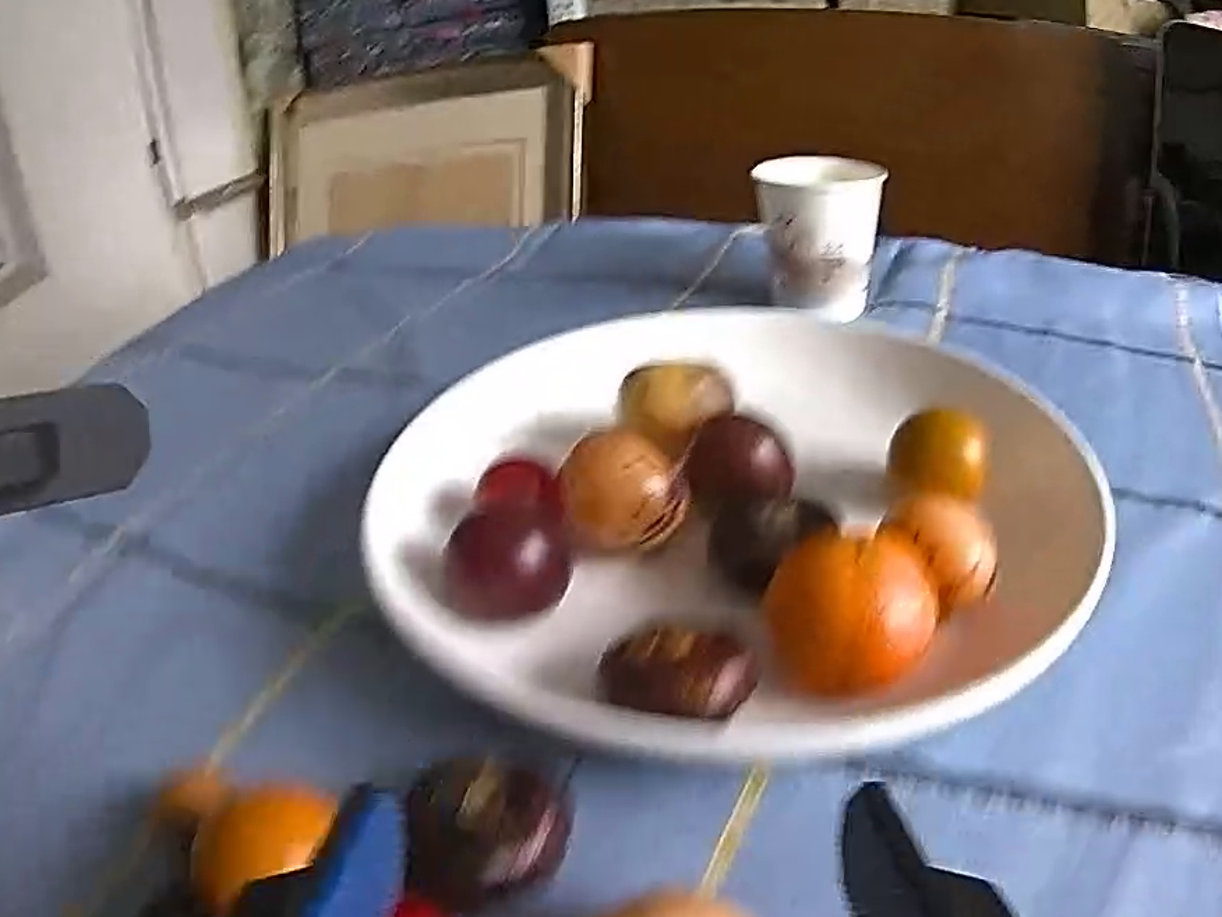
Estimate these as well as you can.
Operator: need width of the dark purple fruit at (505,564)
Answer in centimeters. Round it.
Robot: 4 centimeters
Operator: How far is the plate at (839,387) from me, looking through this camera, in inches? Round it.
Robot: 15 inches
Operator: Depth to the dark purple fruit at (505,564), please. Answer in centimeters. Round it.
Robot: 26 centimeters
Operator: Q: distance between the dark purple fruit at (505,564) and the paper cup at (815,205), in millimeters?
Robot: 288 millimeters
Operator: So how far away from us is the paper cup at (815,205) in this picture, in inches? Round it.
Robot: 16 inches
